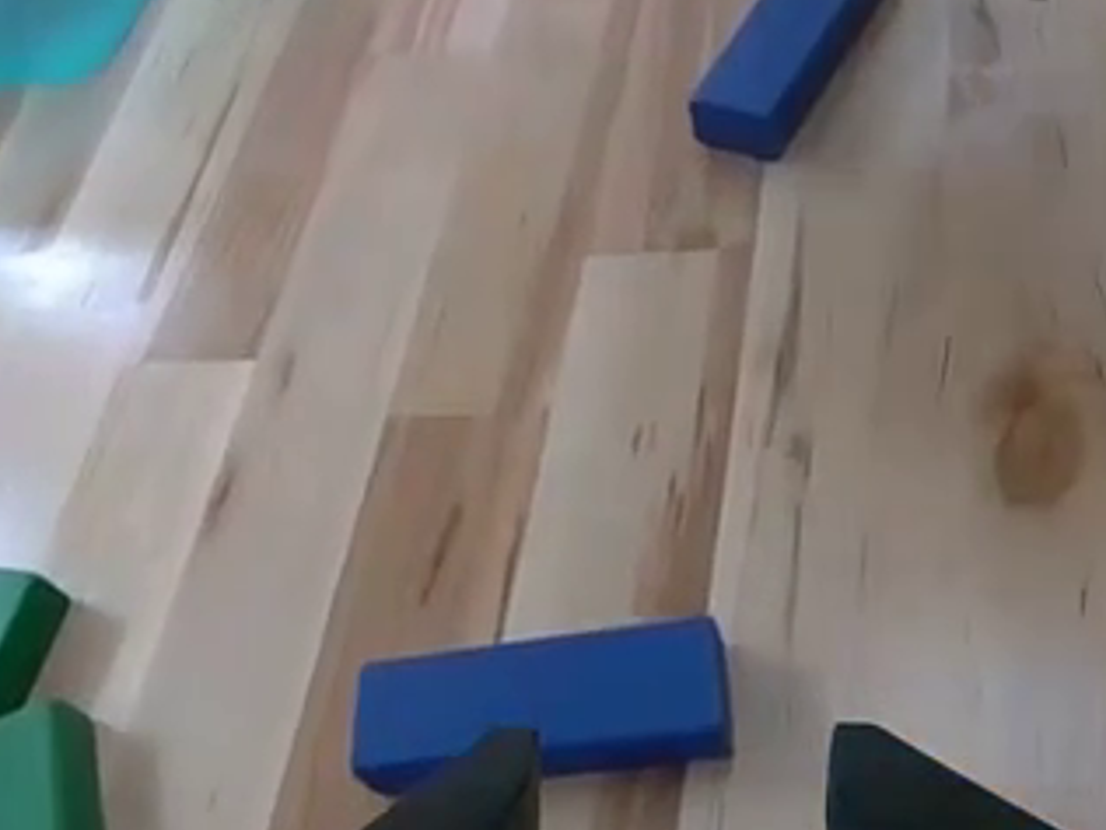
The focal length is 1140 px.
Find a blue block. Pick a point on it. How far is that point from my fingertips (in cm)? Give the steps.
Where the fingertips would meet: at (697, 782), depth ≈ 11.0 cm
Blue block: at (540, 702), depth ≈ 22.3 cm
Forward = object depth - fingertip depth = 22.3 - 11.0 = 11.3 cm
Right of the fingertips ≈ -2.0 cm
Down from the fingertips ≈ 0.4 cm
Straight-line distance = √(forward² + right² + down²) = √(11.3² + (-2.0)² + 0.4²) = 11.5 cm
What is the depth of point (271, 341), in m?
0.308
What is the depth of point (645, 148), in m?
0.305
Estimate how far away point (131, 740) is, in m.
0.260
